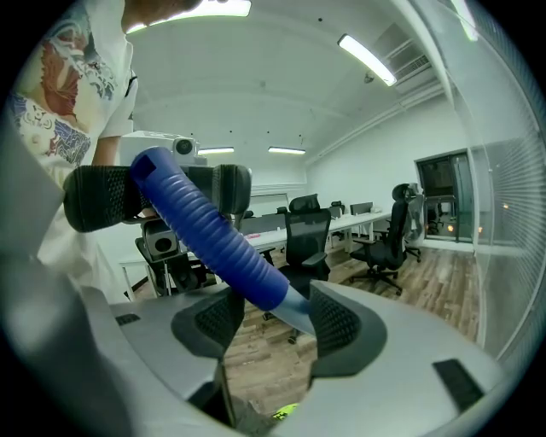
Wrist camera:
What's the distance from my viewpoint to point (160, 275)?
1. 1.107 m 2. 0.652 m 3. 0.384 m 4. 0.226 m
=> 1.
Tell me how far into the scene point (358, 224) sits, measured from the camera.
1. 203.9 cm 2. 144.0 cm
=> 1.
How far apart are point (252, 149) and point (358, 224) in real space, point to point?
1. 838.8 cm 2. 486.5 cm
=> 2.
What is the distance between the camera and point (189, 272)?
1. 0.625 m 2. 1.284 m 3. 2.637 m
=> 2.
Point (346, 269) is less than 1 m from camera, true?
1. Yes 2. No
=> 2.
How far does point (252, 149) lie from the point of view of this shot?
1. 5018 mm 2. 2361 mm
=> 1.
